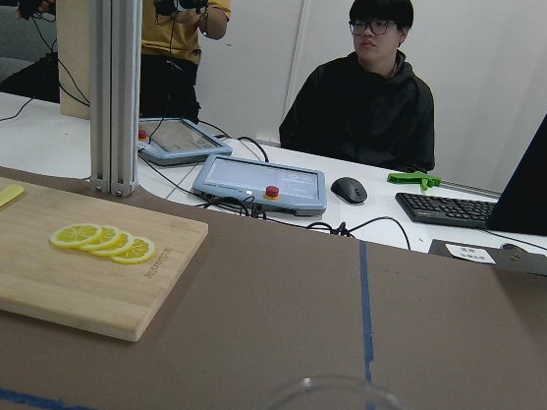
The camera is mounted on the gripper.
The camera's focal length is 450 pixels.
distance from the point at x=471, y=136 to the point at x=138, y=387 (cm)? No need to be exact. 253 centimetres.
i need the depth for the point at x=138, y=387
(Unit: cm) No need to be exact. 41 centimetres.
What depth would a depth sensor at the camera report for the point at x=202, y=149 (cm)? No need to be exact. 118 centimetres.
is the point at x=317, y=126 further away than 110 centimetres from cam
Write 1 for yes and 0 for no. 1
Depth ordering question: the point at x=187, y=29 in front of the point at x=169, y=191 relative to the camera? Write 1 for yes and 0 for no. 0
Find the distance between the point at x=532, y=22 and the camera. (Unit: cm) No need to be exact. 227 centimetres.
